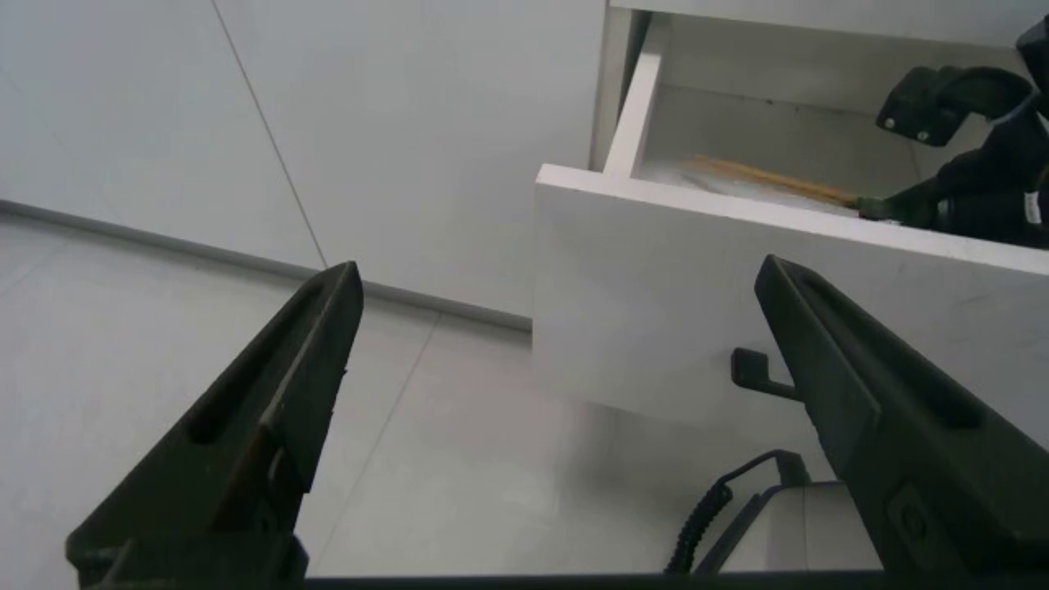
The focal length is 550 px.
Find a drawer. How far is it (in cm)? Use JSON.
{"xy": [756, 95], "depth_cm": 64.1}
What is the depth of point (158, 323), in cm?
87.2
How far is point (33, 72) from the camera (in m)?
0.652
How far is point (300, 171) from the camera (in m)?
0.649
